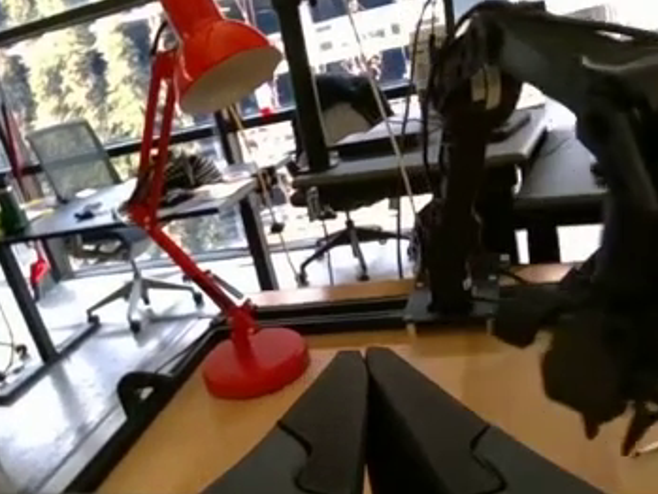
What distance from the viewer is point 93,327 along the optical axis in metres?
3.591

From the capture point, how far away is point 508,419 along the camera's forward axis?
0.617 m

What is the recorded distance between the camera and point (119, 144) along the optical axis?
3964mm

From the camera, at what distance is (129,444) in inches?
27.94

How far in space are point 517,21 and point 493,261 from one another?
464 mm

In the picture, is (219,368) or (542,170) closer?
(219,368)

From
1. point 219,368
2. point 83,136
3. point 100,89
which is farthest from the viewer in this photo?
point 100,89

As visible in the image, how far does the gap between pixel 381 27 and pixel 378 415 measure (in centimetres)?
328.6

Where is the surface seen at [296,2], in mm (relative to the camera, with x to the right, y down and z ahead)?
(-62, -462, 1172)

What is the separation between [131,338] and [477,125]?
311.5cm

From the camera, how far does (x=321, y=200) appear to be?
1236mm

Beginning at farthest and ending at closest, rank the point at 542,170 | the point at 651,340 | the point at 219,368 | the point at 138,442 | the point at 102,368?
the point at 102,368 → the point at 542,170 → the point at 219,368 → the point at 138,442 → the point at 651,340

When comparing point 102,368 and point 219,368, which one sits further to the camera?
point 102,368

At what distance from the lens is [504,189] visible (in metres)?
1.064

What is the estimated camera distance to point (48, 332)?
333.3 centimetres

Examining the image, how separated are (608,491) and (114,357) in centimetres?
304.5

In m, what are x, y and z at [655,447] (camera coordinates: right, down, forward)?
(0.287, 0.177, 0.535)

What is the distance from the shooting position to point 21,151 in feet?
13.663

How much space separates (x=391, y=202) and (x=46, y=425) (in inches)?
87.51

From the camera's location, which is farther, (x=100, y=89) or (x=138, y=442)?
(x=100, y=89)

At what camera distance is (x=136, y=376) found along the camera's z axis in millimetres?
806

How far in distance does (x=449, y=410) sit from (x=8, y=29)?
180.63 inches

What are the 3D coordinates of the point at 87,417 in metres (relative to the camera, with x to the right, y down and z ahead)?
(-1.074, 0.759, 2.636)
